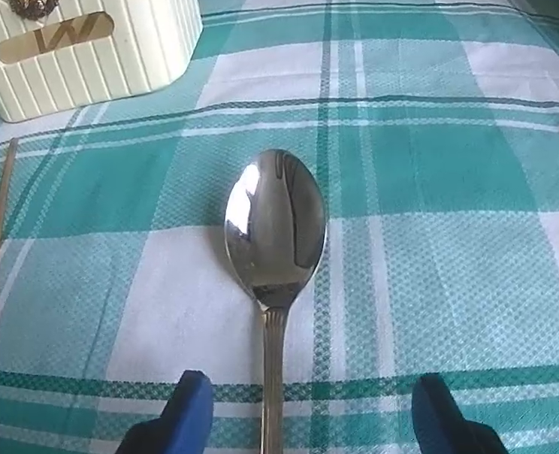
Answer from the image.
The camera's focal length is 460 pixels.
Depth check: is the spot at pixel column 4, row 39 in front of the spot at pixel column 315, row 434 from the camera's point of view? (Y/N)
N
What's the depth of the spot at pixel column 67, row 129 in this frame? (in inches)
11.3 inches
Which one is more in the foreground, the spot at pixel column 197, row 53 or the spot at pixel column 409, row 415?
the spot at pixel column 409, row 415
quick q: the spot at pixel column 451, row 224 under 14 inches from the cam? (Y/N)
Y
